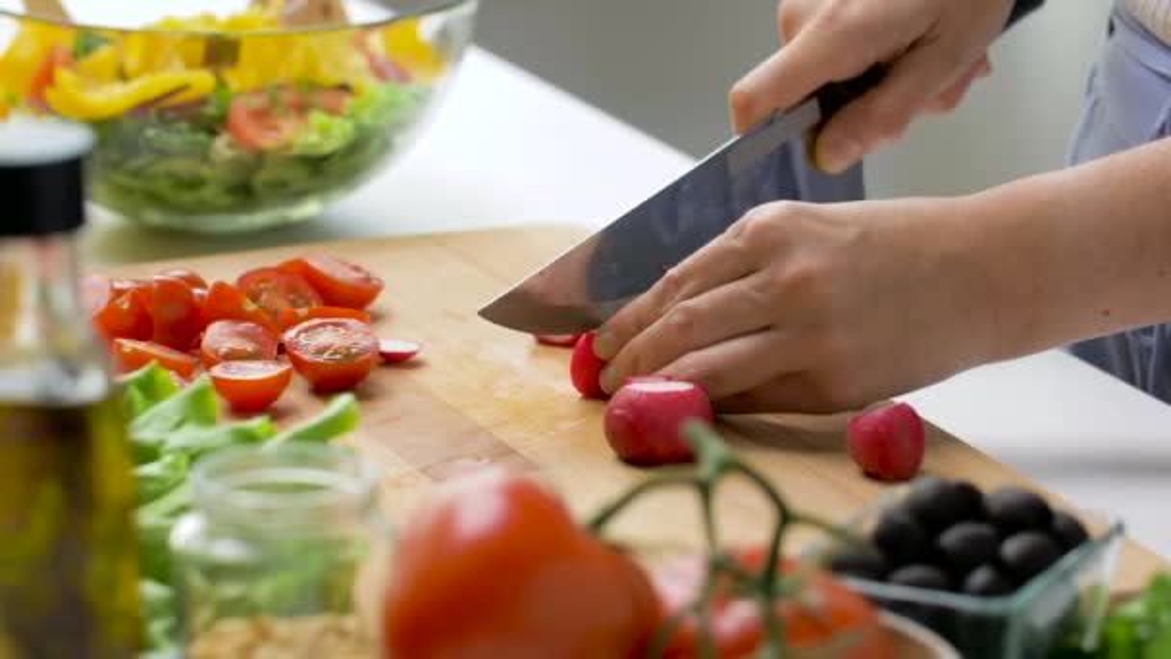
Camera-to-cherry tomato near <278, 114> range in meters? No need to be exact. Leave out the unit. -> 1.3
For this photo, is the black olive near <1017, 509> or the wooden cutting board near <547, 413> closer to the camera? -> black olive
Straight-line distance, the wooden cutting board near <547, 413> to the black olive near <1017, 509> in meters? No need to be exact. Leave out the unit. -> 0.3
